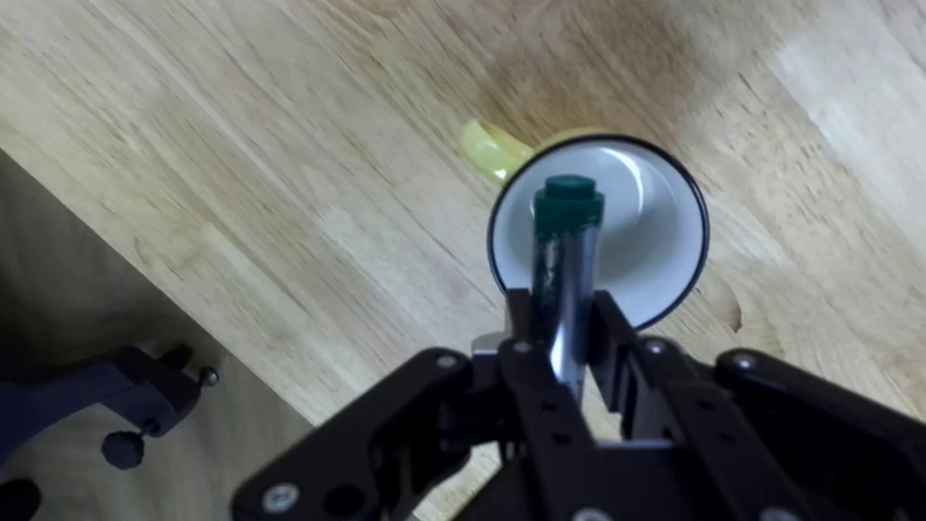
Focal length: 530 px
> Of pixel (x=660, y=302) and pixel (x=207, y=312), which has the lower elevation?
pixel (x=207, y=312)
